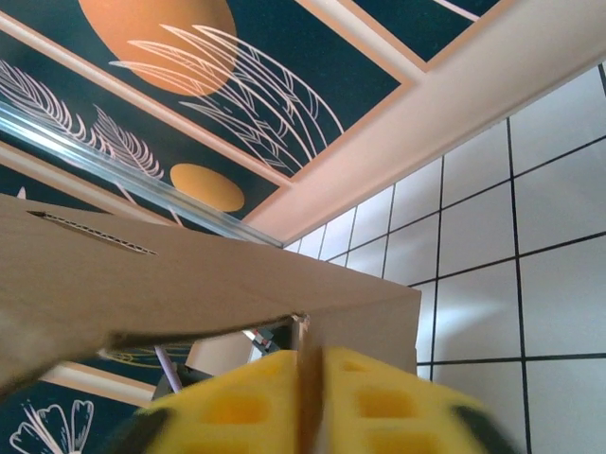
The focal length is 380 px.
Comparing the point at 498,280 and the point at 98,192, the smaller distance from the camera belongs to the point at 498,280.
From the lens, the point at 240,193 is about 84.0 centimeters away.
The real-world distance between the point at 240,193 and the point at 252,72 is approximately 33.6 centimeters.
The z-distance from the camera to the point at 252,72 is 54.7 centimeters.
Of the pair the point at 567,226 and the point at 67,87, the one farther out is the point at 67,87.
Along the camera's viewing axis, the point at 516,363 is 32.3 centimeters out.
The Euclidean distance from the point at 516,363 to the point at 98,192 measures 84.6 centimeters.
